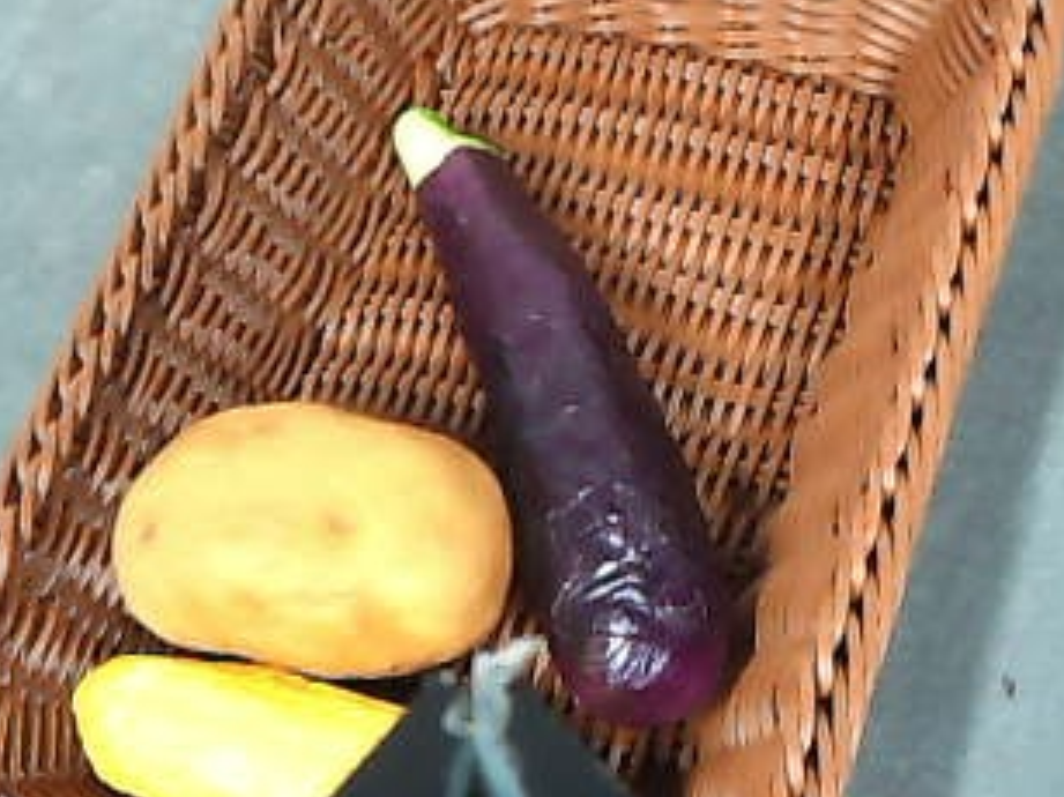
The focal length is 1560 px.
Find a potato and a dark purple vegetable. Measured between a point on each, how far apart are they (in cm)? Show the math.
Potato: at (303, 535), depth ~ 32.4 cm
Dark purple vegetable: at (625, 587), depth ~ 32.4 cm
Gap in the image plane ~ 6.8 cm
Depth gap = 32.4 - 32.4 = 0.0 cm
Distance = sqrt(gap in the image plane**2 + depth gap**2) = sqrt(6.8**2 + 0.0**2) = 6.8 cm
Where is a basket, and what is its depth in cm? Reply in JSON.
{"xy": [757, 50], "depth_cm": 41.2}
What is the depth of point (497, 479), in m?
0.35
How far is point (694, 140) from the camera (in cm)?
41.1
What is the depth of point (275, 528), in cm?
32.6
